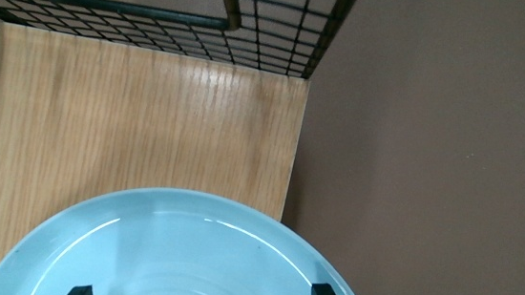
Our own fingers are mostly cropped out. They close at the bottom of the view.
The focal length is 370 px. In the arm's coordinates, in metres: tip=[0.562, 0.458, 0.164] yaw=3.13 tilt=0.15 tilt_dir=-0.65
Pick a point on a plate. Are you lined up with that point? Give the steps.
Plate: at (199, 279)
Spot straight below the gripper: (202, 290)
Offset right in the picture ≈ 0.000 m
Offset up in the picture ≈ 0.007 m
Picture right, in the arm's axes = (cos(yaw), sin(yaw)) = (cos(3.13), sin(3.13)) = (-1.000, 0.012)
Picture up, in the arm's axes = (-sin(yaw), cos(yaw)) = (-0.012, -1.000)
Move = offset right × picture right + offset up × picture up = 0.000 × (-1.000, 0.012) + 0.007 × (-0.012, -1.000) = (0.000, -0.007) m
New position = tip + move = (0.562, 0.458) + (0.000, -0.007) = (0.562, 0.451) m
Length of the move = √(0.000² + (-0.007)²) = 0.007 m
Lined up (within 0.02 m)? 0.007 < 0.02, so yes
